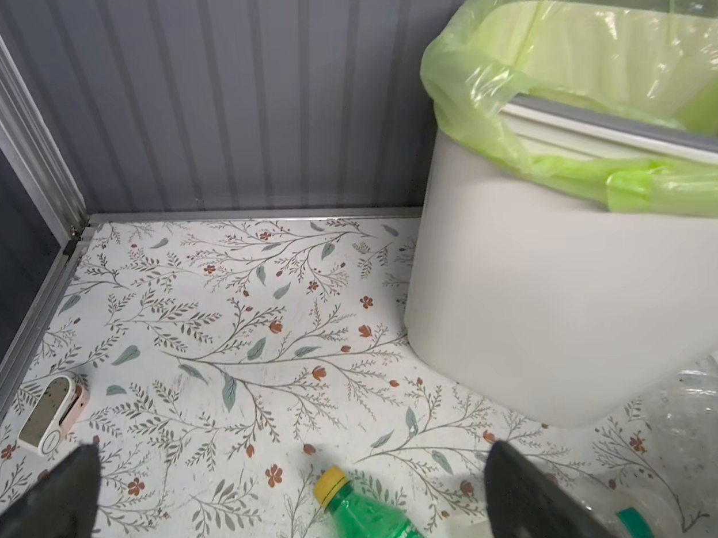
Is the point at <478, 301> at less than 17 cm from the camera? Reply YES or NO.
NO
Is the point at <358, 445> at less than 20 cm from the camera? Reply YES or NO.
NO
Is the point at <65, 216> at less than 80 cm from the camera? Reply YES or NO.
YES
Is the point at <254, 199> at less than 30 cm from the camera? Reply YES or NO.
NO
